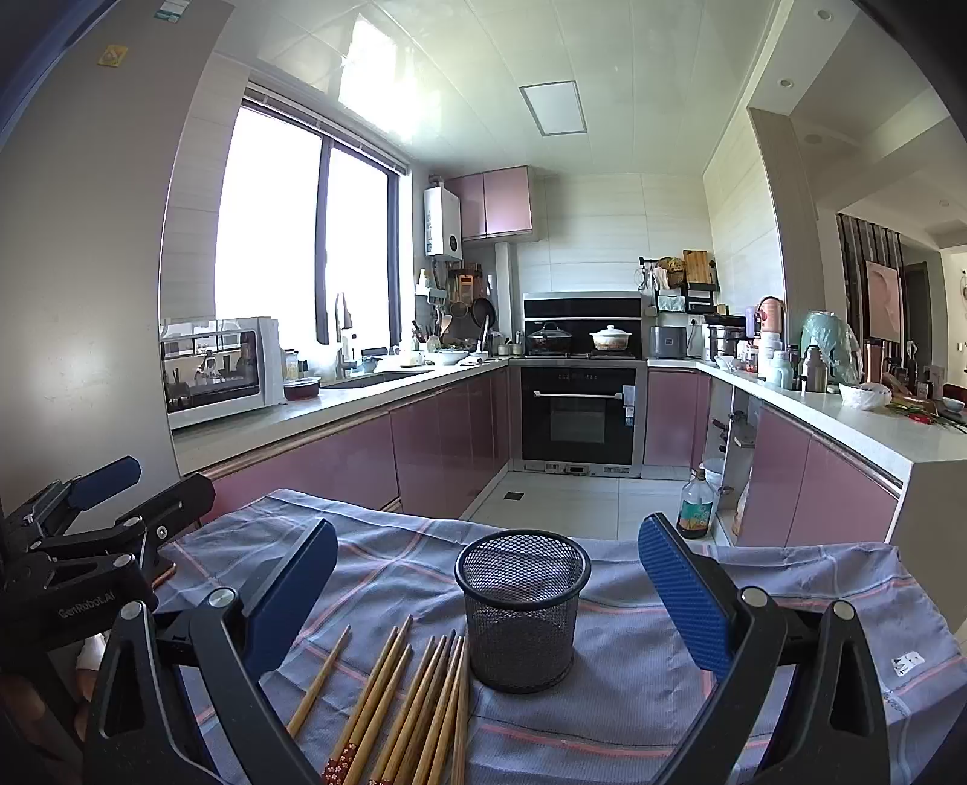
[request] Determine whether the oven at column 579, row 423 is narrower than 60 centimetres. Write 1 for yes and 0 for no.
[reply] 0
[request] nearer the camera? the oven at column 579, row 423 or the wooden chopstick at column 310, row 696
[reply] the wooden chopstick
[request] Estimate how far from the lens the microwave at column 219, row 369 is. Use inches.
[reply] 29.4 inches
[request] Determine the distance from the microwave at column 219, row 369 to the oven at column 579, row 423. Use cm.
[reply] 211.1 centimetres
